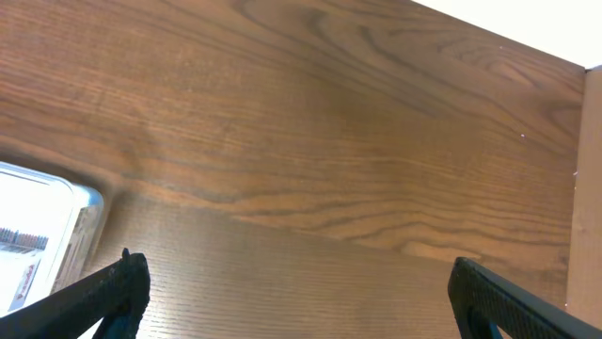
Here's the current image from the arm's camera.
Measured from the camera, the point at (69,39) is 0.333 m away.
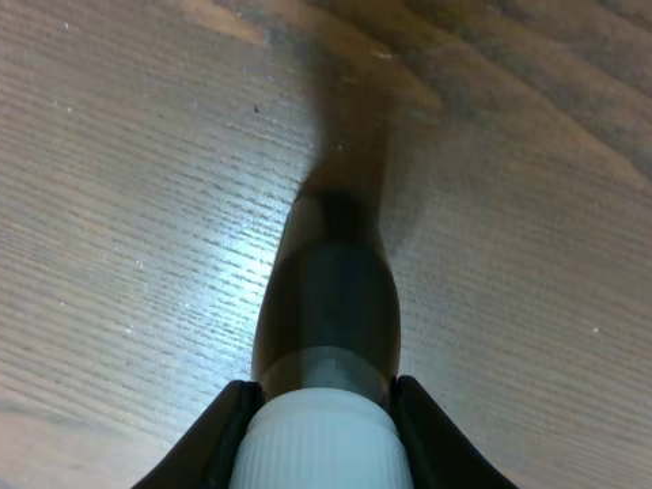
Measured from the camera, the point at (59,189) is 0.162 m away.
